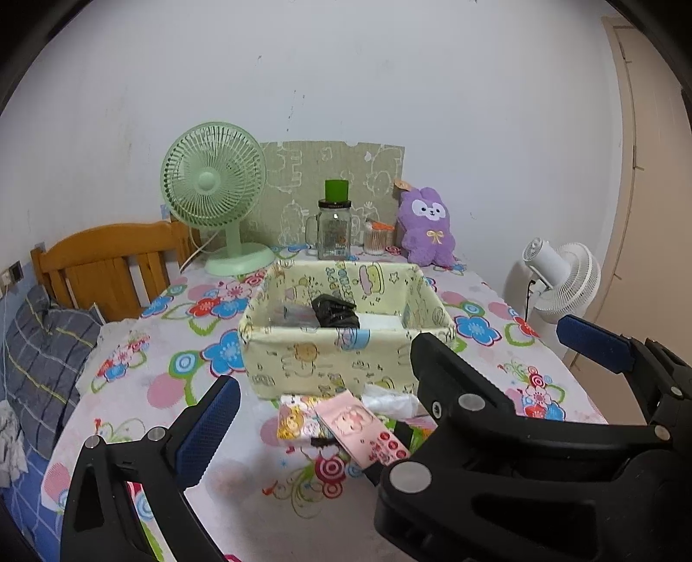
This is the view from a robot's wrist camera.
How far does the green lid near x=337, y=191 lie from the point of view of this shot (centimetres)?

51.9 cm

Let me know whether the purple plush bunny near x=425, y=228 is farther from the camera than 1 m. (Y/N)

N

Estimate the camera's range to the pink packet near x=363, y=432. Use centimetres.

19.9 cm

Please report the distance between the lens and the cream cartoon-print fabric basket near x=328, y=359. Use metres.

0.225 m

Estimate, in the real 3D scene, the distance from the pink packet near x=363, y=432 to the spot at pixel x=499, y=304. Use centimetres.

39.6 cm

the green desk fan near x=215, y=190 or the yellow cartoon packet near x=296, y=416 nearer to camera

the yellow cartoon packet

